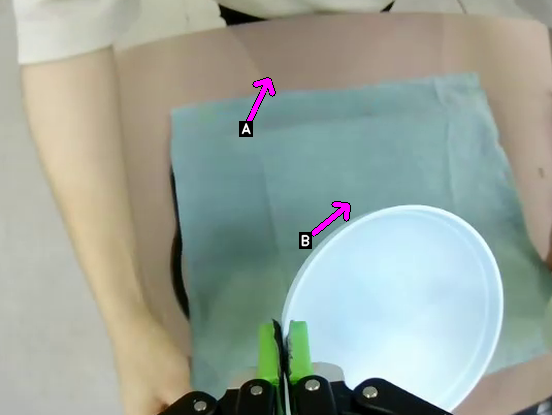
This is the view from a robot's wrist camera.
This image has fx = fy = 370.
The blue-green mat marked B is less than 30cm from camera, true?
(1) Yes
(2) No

2

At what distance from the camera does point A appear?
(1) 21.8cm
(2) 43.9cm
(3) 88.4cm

2

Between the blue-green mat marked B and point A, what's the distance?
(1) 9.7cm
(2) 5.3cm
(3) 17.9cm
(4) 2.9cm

3

